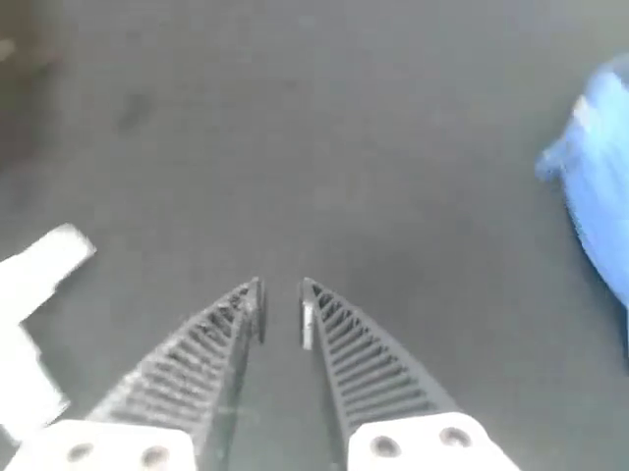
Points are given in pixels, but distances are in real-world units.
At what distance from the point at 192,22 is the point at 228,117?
54mm

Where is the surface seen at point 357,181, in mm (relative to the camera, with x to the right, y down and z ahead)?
(26, -27, 240)

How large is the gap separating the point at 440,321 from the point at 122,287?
160 mm

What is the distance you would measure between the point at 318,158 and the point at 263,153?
0.030 metres

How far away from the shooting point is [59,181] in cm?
20.1

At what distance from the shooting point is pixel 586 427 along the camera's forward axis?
249 millimetres

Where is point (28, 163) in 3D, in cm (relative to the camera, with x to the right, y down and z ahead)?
(-12.4, -3.0, 19.8)

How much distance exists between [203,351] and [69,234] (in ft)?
0.429

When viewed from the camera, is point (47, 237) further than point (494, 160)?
No

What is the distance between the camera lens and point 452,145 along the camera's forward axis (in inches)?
10.25

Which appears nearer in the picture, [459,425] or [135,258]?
[459,425]

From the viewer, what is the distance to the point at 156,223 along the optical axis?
209mm

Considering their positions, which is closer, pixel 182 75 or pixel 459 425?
pixel 459 425

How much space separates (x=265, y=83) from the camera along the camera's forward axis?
237mm

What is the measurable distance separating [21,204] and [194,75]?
0.330 ft

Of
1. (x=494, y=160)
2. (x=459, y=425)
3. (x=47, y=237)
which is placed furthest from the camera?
(x=494, y=160)

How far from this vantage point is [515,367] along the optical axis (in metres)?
0.244

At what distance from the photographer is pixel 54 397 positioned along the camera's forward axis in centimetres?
18.4

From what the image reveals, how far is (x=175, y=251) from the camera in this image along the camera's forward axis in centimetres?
20.9

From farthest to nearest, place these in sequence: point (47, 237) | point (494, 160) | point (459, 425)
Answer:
point (494, 160), point (47, 237), point (459, 425)

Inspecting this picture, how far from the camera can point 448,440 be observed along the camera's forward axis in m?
0.078

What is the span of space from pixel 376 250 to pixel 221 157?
94 millimetres

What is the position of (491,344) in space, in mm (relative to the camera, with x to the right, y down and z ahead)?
(100, 62, 243)
